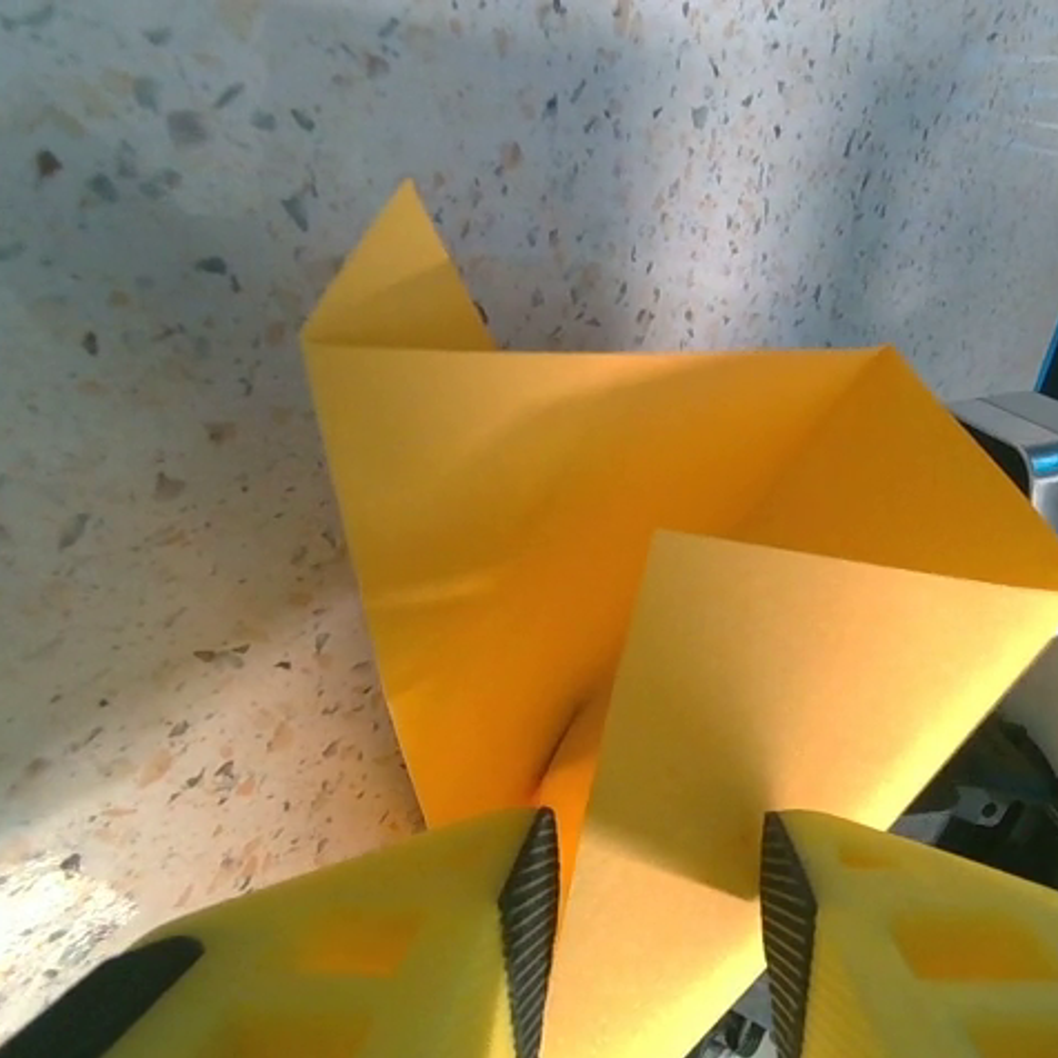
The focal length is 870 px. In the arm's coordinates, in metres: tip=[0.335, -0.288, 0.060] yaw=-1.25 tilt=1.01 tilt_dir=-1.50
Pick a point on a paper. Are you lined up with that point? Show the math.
Paper: pixel (683, 594)
Going straight down, the gripper lands at: (364, 671)
Gap right in the image ≈ 0.006 m
Gap up in the image ≈ 0.032 m
Image right, in the arm's axes = (cos(yaw), sin(yaw)) = (cos(-1.25), sin(-1.25)) = (0.315, -0.949)
Image up, in the arm's axes = (-sin(yaw), cos(yaw)) = (0.949, 0.315)
Move = gap right × image right + gap up × image up = 0.006 × (0.315, -0.949) + 0.032 × (0.949, 0.315) = (0.032, 0.004) m
Goal = tip + move = (0.335, -0.288) + (0.032, 0.004) = (0.367, -0.284) m
Distance to move = √(0.032² + 0.004²) = 0.032 m
Lined up (within 0.02 m)? 0.032 ≥ 0.02, so no
